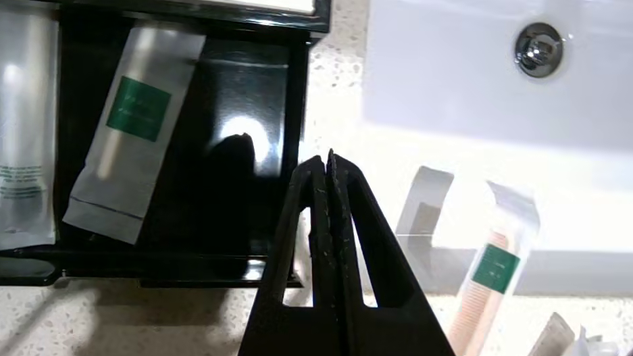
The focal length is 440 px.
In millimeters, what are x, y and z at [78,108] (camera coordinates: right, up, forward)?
(-132, 39, 235)

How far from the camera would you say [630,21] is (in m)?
0.50

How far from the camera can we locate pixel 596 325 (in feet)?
1.11

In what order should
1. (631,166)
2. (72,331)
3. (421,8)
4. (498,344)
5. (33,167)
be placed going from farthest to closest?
1. (631,166)
2. (421,8)
3. (498,344)
4. (72,331)
5. (33,167)

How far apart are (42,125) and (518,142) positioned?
17.74 inches

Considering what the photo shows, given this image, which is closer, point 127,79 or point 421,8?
point 127,79

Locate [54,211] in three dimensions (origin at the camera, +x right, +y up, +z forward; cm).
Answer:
(-14.7, -1.8, 23.6)

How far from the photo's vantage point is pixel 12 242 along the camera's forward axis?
0.22 m

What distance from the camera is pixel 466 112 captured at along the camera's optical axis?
1.548ft

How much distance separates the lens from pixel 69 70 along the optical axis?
23.2cm

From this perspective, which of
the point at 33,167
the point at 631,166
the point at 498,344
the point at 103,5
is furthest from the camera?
the point at 631,166

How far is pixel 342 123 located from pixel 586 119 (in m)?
0.36

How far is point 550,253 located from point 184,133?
15.71 inches

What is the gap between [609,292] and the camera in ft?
1.14

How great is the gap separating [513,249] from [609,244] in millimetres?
288

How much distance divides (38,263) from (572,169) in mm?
522

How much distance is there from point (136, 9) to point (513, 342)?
1.065 ft

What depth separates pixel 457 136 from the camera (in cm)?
47.1

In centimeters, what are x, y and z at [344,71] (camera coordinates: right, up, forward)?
(1.7, 6.9, 28.9)

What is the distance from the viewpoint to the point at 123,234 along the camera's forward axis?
9.53 inches

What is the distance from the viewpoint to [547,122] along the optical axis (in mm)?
496

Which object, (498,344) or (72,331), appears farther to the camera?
(498,344)
